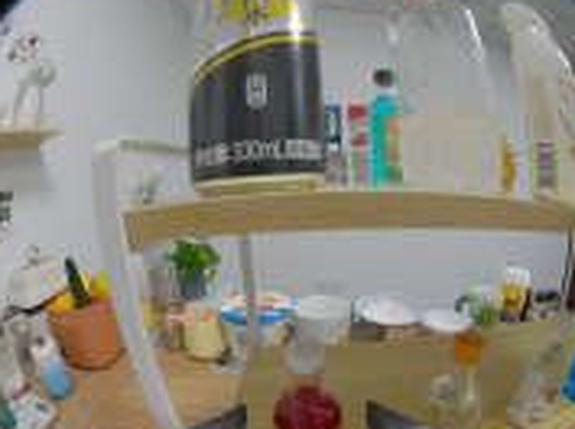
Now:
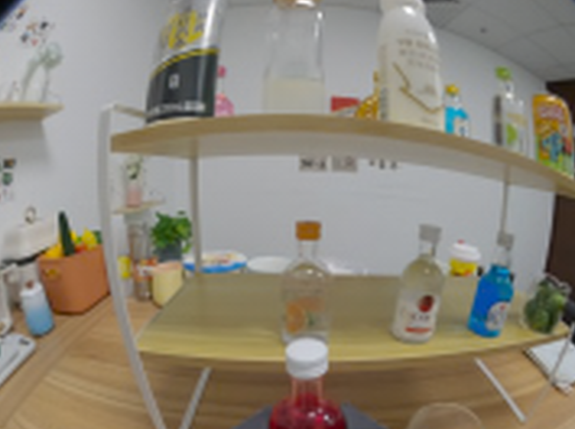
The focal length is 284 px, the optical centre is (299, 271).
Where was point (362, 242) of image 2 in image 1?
[389, 256]
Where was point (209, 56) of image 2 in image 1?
[310, 51]
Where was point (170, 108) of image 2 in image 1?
[252, 152]
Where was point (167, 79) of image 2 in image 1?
[238, 86]
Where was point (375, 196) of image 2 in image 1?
hidden
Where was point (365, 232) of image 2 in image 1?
[392, 245]
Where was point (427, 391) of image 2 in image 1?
out of view
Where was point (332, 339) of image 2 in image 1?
out of view
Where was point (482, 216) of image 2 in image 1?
hidden
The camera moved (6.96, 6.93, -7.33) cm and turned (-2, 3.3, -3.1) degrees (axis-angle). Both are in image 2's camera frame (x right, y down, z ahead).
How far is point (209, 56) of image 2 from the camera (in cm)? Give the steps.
In image 1: (310, 51)
Lens distortion: too large to triangulate
Depth by eye ≈ 15.4 cm
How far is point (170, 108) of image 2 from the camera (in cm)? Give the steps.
In image 1: (252, 152)
Lens distortion: too large to triangulate
Depth by eye ≈ 15.4 cm
